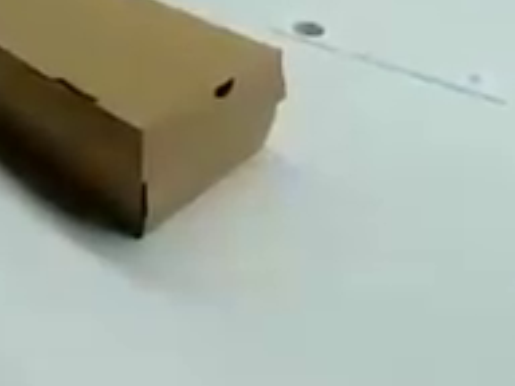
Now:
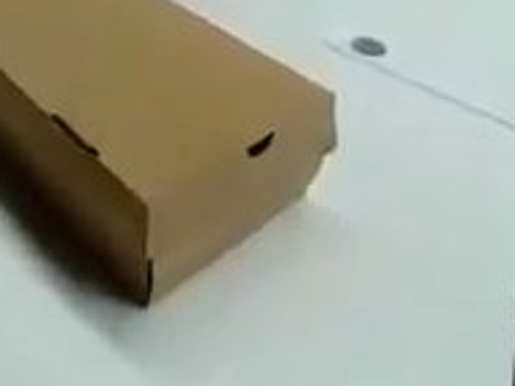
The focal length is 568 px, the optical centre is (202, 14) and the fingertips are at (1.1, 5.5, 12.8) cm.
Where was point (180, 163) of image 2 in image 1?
[163, 102]
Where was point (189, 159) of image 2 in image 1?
[169, 99]
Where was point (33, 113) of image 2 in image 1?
[35, 80]
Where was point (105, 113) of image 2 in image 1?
[99, 75]
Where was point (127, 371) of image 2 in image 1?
[127, 292]
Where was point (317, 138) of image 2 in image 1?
[270, 88]
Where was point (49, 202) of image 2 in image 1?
[48, 160]
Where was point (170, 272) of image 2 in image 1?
[159, 205]
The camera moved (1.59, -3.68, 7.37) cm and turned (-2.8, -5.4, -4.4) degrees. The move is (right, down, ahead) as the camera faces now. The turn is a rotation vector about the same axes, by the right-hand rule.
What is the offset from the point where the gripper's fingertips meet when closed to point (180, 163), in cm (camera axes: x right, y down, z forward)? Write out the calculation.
Match in image 1: (163, 102)
Lens distortion: small
Without the rotation = (163, 102) rotated by (2.8, 5.4, 4.4) degrees = (211, 72)
Disparity in y = 72 - 163 = -91 px
Pixels from centre = 72 - 14 = 58 px
Depth = (focal length × move down - pixels from centre × move ahead) / disparity = (568 × (-3.68) - 58 × 7.37) / (-91) = (-2090.24 - 427.46) / (-91) = -2517.7 / (-91) = 27.7 cm
Right of the camera ≈ -1.1 cm
Down from the camera ≈ 7.5 cm
From the fingertips = (right, down, depth) - fingertips = (-1.1, 7.5, 27.7) - (1.1, 5.5, 12.8) = (-2.2, 2.0, 14.9) cm
Between the fingers? no
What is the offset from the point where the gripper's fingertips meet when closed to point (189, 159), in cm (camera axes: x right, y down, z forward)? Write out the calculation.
Match in image 1: (169, 99)
Lens distortion: small
Without the rotation = (169, 99) rotated by (2.8, 5.4, 4.4) degrees = (217, 70)
Disparity in y = 70 - 159 = -89 px
Pixels from centre = 70 - 14 = 56 px
Depth = (focal length × move down - pixels from centre × move ahead) / disparity = (568 × (-3.68) - 56 × 7.37) / (-89) = (-2090.24 - 412.72) / (-89) = -2502.96 / (-89) = 28.1 cm
Right of the camera = (x - centre x) × depth / focal length = (189 - 202) × 28.1 / 568 = -0.6 cm
Down from the camera = (y - centre y) × depth / focal length = (159 - 14) × 28.1 / 568 = 7.2 cm
From the fingertips = (right, down, depth) - fingertips = (-0.6, 7.2, 28.1) - (1.1, 5.5, 12.8) = (-1.7, 1.7, 15.3) cm
Between the fingers? no
